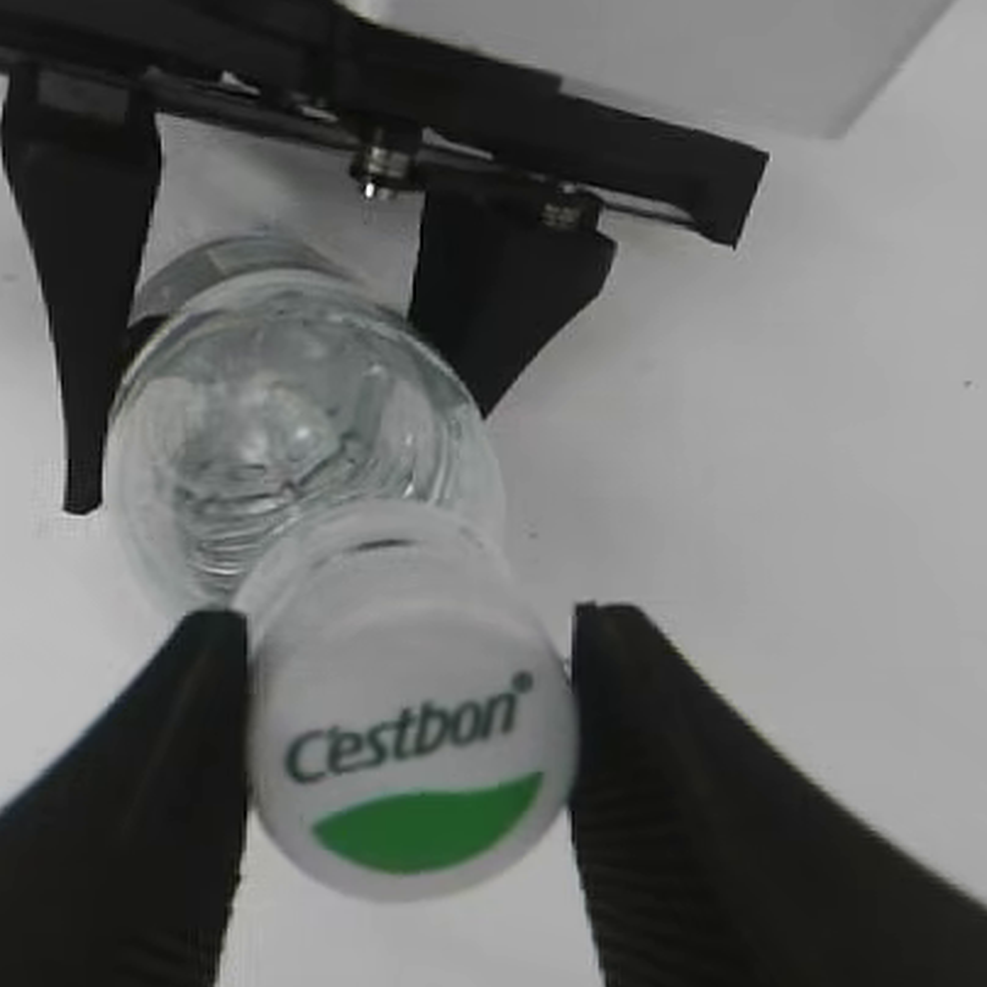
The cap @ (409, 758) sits 1.6 centimetres from the gripper's fingertips.
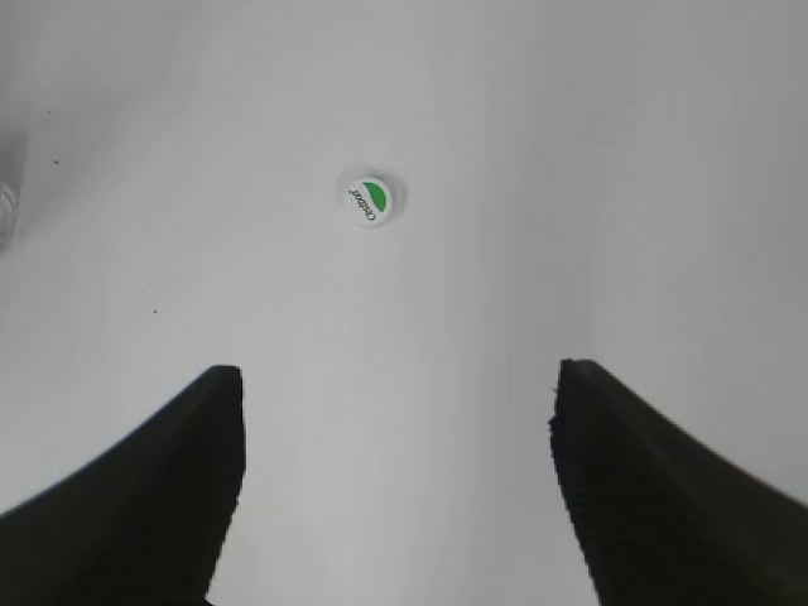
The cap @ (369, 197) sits 26.3 centimetres from the gripper's fingertips.
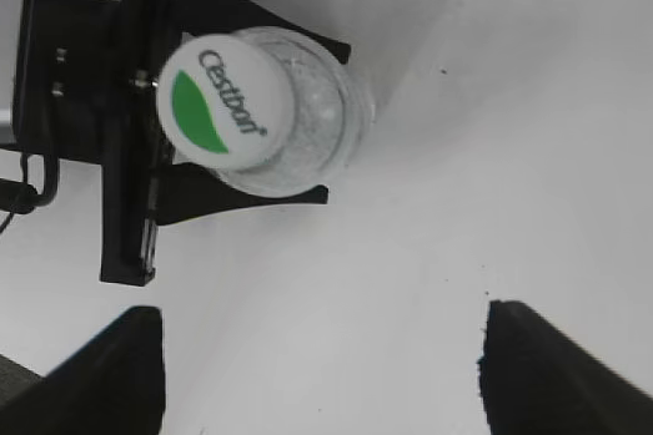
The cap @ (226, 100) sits 6.2 centimetres from the gripper's fingertips.
